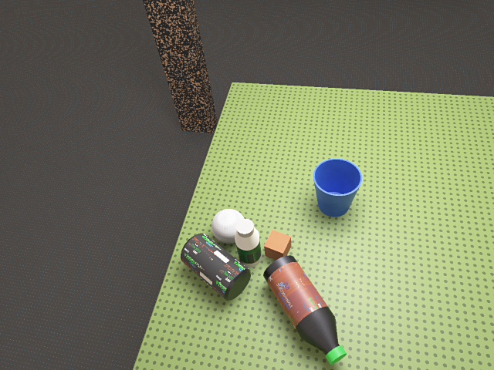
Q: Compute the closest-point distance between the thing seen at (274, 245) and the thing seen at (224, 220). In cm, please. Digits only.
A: 4.9
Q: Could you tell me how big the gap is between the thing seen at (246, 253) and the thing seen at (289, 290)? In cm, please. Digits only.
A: 3.8
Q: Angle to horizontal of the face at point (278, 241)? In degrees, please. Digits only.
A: 0
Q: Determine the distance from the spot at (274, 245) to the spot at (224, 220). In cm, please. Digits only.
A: 10.4
